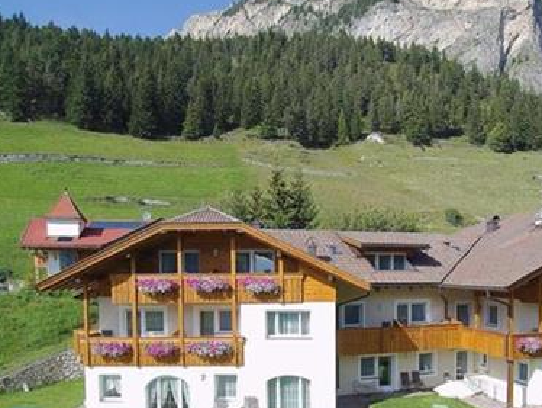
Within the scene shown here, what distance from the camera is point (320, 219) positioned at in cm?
6408

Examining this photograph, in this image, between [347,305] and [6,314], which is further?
[6,314]

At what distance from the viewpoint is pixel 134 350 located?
23.3m

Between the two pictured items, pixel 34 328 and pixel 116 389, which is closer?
pixel 116 389

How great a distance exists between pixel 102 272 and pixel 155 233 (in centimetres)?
345

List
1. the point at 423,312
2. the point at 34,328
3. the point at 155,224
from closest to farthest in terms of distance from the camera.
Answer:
the point at 155,224, the point at 423,312, the point at 34,328

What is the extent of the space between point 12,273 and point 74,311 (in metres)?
15.0

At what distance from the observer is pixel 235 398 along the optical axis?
2315 cm

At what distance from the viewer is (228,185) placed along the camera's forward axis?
266 ft

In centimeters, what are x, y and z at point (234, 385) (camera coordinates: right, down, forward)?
(-148, 733, 2321)

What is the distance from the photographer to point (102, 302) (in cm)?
2567

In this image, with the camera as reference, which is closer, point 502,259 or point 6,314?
point 502,259

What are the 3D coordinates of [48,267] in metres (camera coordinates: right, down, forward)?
(-18.16, 5.34, 49.47)

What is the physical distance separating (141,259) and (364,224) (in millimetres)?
33065

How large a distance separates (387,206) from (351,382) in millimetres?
50068

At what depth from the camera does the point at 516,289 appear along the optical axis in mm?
23104

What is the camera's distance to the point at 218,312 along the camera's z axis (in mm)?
24202

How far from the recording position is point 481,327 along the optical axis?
2597cm

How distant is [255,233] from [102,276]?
7.02 m

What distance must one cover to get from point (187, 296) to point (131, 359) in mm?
3370

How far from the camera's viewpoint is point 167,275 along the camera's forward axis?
77.2 ft

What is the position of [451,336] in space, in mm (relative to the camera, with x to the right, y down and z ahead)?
(8486, 6212, 26176)

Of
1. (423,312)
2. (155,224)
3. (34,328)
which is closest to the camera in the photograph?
(155,224)
